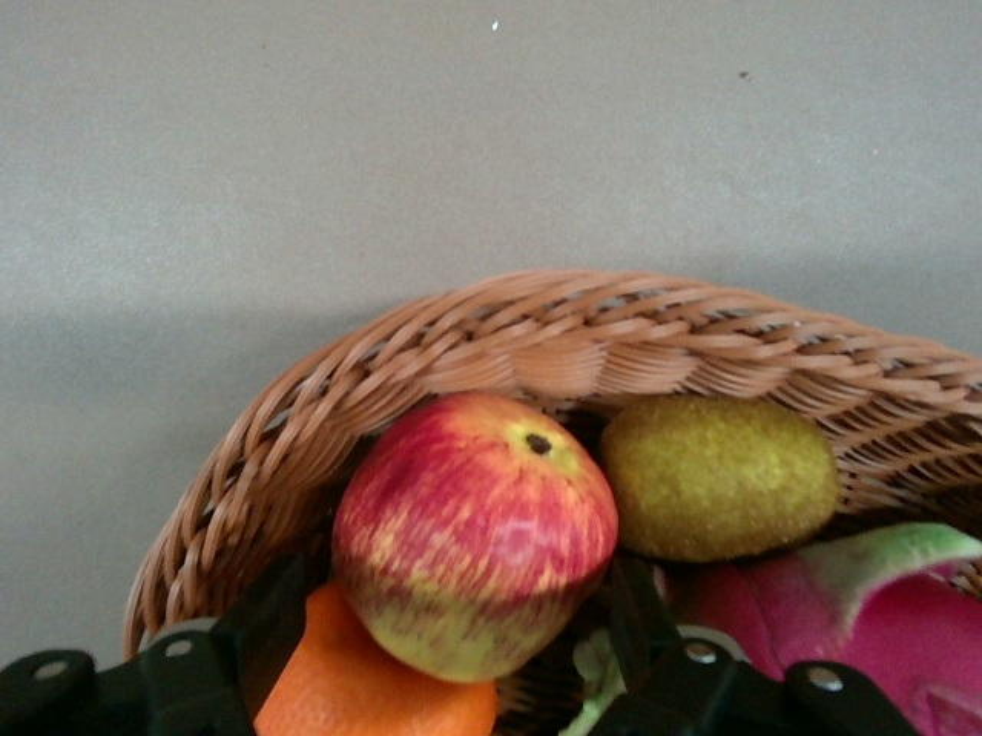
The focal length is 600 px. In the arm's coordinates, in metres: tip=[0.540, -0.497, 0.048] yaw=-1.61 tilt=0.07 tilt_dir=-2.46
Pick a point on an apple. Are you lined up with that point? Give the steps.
Apple: pixel (476, 535)
Going straight down, the gripper lands at: (458, 599)
Error right in the image ≈ 0.005 m
Error up in the image ≈ 0.030 m
Image right, in the arm's axes = (cos(yaw), sin(yaw)) = (cos(-1.61), sin(-1.61)) = (-0.039, -0.999)
Image up, in the arm's axes = (-sin(yaw), cos(yaw)) = (0.999, -0.039)
Move = error right · image right + error up · image up = 0.005 · (-0.039, -0.999) + 0.030 · (0.999, -0.039) = (0.030, -0.006) m
Target = tip + move = (0.540, -0.497) + (0.030, -0.006) = (0.570, -0.503) m
Distance to move = √(0.030² + (-0.006)²) = 0.031 m
Lined up (within 0.02 m)? 0.031 ≥ 0.02, so no
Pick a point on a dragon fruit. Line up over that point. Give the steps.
Dragon fruit: pixel (867, 601)
Going straight down, the gripper lands at: (458, 599)
Error right in the image ≈ 0.098 m
Error up in the image ≈ 0.009 m
Image right, in the arm's axes = (cos(yaw), sin(yaw)) = (cos(-1.61), sin(-1.61)) = (-0.039, -0.999)
Image up, in the arm's axes = (-sin(yaw), cos(yaw)) = (0.999, -0.039)
Move = error right · image right + error up · image up = 0.098 · (-0.039, -0.999) + 0.009 · (0.999, -0.039) = (0.005, -0.098) m
Target = tip + move = (0.540, -0.497) + (0.005, -0.098) = (0.545, -0.595) m
Distance to move = √(0.005² + (-0.098)²) = 0.098 m
Already lined up (within 0.02 m)? 0.098 ≥ 0.02, so no
